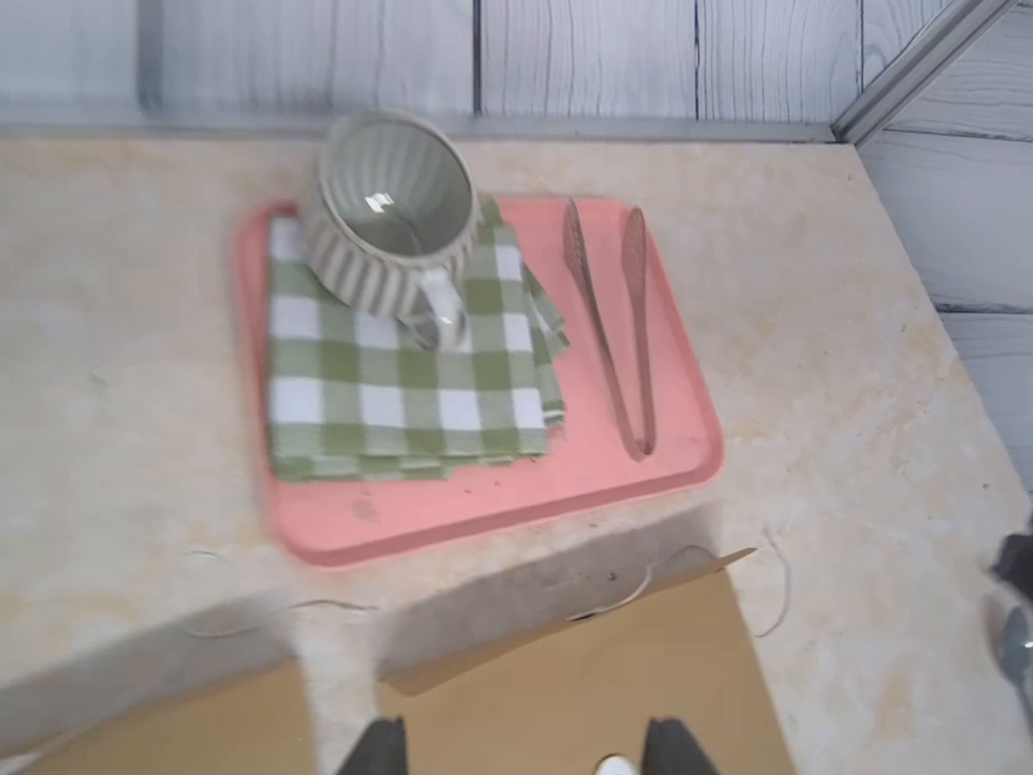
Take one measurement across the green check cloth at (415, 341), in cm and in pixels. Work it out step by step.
True span ≈ 19.3 cm
Endpoints: (268, 348), (564, 334)
Apparent span = √((564 - 268)² + (348 - 334)²) = 296 px
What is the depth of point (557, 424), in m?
0.408
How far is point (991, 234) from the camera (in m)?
0.587
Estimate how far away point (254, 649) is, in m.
0.306
